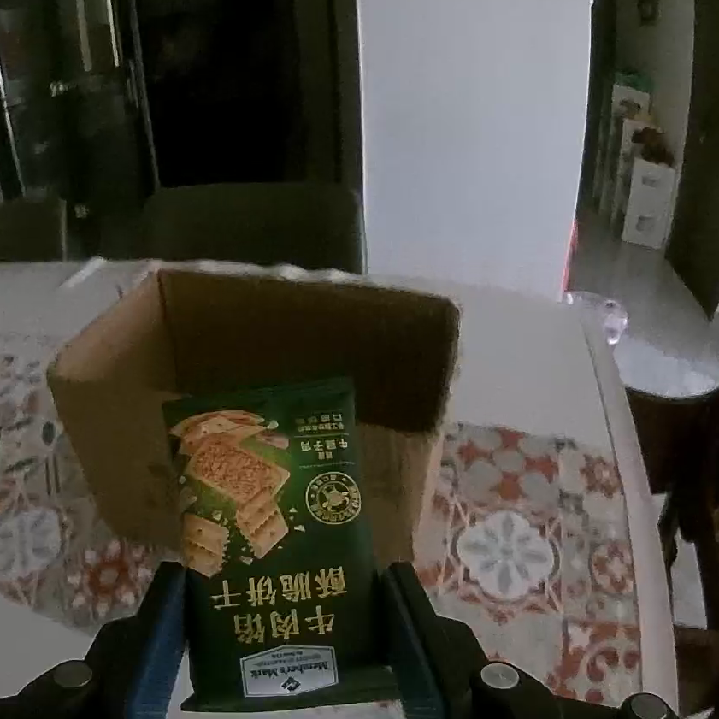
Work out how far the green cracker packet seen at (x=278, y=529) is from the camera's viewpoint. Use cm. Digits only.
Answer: 11.8
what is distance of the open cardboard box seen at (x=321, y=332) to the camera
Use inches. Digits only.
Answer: 14.9
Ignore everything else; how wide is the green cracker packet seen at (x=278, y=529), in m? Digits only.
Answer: 0.044
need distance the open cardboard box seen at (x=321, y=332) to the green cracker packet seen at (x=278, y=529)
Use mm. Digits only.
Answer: 279
